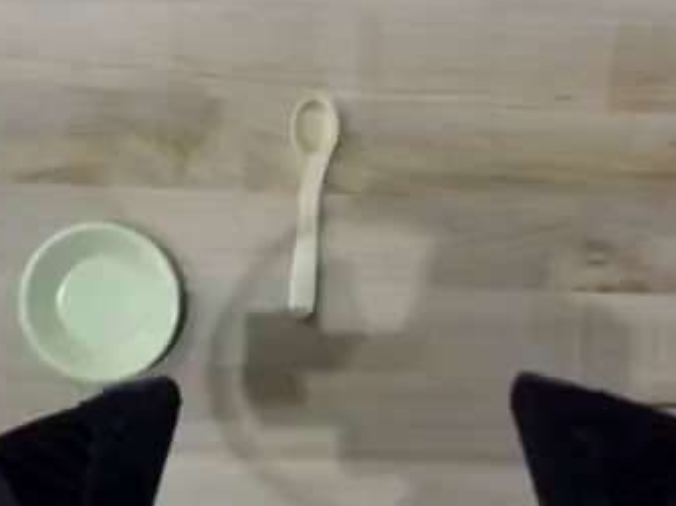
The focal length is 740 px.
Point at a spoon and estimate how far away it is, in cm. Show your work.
Pixel: (307, 202)
Opposite edges: (312, 319), (317, 91)
Apparent span = √((317 − 312)² + (319 − 91)²) = 228 px
Actual span ≈ 11.3 cm
Depth = focal length × actual span / apparent span = 740 × 11.3 / 228 = 36.7 cm
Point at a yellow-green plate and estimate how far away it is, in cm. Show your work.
Pixel: (103, 299)
Opposite edges: (42, 243), (159, 360)
Apparent span = √((159 − 42)² + (360 − 243)²) = 165 px
Actual span ≈ 8.1 cm
Depth = focal length × actual span / apparent span = 740 × 8.1 / 165 = 36.3 cm
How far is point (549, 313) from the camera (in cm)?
37.8
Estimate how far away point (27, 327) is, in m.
0.366
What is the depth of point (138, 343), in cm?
37.2
